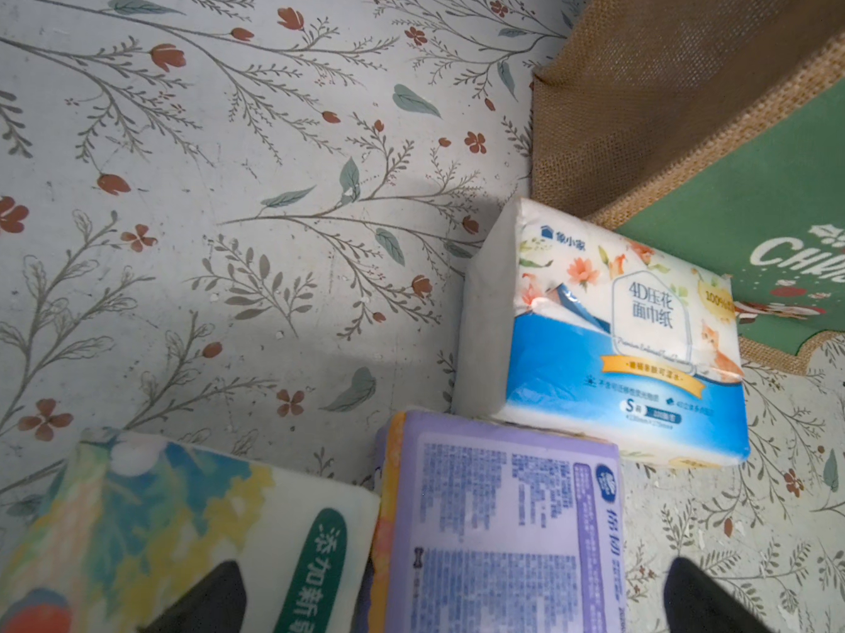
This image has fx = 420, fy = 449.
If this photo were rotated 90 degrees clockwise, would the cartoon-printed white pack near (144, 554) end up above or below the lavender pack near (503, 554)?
above
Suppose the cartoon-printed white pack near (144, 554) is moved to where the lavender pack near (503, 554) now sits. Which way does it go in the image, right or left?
right
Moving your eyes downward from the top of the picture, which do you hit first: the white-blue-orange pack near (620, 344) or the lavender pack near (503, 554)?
the white-blue-orange pack
